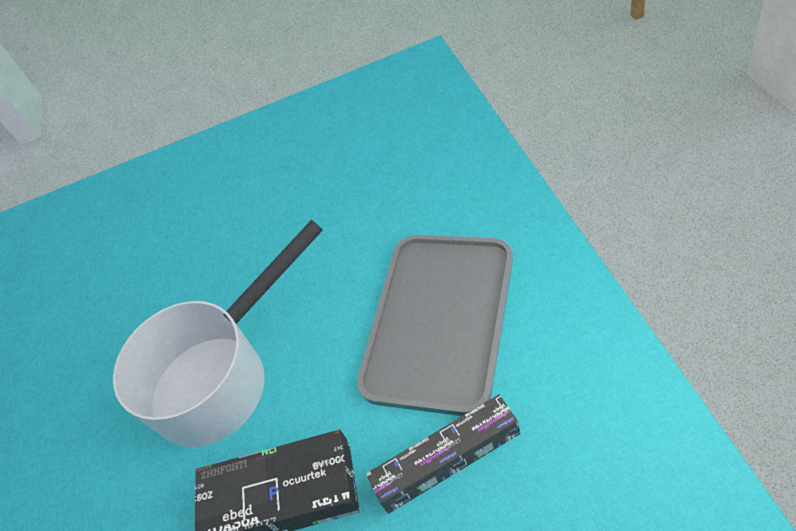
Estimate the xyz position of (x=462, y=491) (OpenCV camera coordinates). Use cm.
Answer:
(7.4, 26.0, 77.4)

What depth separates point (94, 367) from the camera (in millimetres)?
1001

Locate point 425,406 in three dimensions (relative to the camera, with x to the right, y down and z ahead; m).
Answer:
(0.034, 0.175, 0.832)

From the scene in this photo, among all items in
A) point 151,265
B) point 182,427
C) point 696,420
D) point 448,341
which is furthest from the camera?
point 151,265

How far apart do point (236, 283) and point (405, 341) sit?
0.982 feet

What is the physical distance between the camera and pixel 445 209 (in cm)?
103.5

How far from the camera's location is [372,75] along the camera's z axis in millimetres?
1275

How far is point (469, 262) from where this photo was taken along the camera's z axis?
0.961m

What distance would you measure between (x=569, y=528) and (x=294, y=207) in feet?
2.114

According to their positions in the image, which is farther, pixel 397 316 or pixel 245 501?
pixel 397 316

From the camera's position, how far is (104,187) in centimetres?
125.0

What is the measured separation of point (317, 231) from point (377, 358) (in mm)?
188

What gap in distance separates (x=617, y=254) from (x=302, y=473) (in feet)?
3.938

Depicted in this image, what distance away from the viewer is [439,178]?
107.7cm

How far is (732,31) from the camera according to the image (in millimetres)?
2137

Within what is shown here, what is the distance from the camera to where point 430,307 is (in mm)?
930

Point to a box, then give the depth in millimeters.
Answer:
(443, 454), 763 millimeters

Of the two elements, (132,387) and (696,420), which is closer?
(696,420)
